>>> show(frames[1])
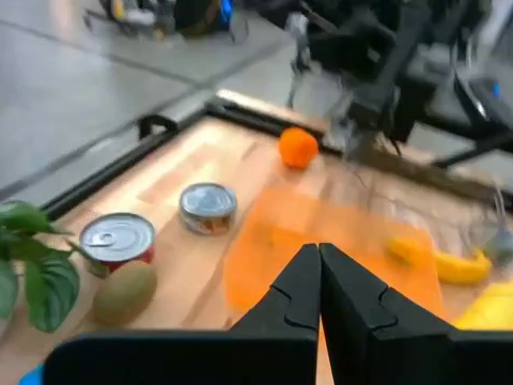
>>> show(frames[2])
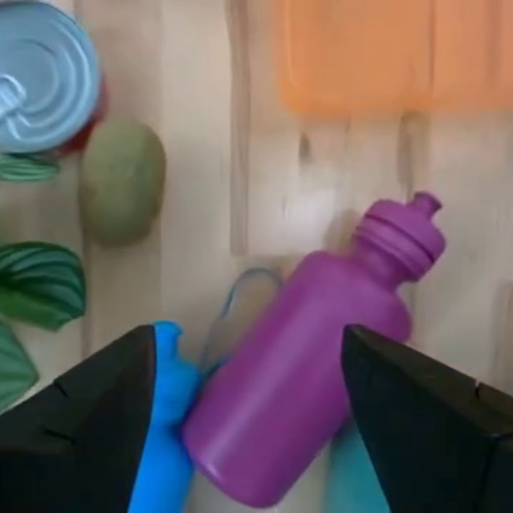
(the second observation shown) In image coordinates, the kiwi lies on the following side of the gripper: left.
